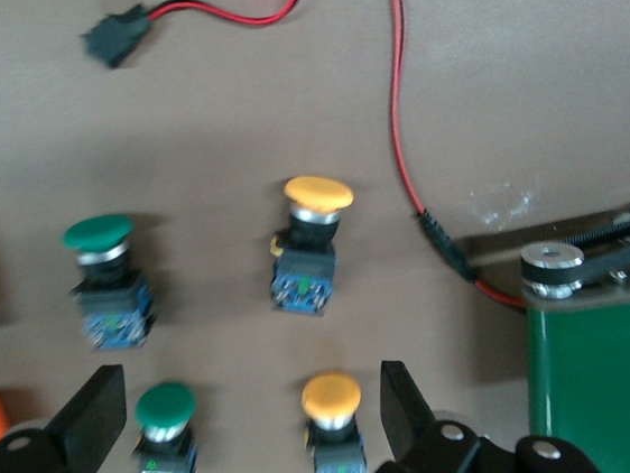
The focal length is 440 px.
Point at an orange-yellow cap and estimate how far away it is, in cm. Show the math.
Location: (332, 393)
Edges: (302, 398), (360, 391)
Apparent size = √((360 - 302)² + (398 - 391)²) = 58 px
Real size ≈ 3.9 cm
Depth = focal length × real size / apparent size = 440 × 3.9 / 58 = 29.6 cm
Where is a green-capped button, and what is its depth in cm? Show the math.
Location: (95, 234)
Edges: (63, 238), (130, 230)
Apparent size = √((130 - 63)² + (238 - 230)²) = 67 px
Real size ≈ 3.6 cm
Depth = focal length × real size / apparent size = 440 × 3.6 / 67 = 23.6 cm
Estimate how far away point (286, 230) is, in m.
0.272
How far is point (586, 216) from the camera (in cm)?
27.4
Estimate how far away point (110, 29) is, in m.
0.229
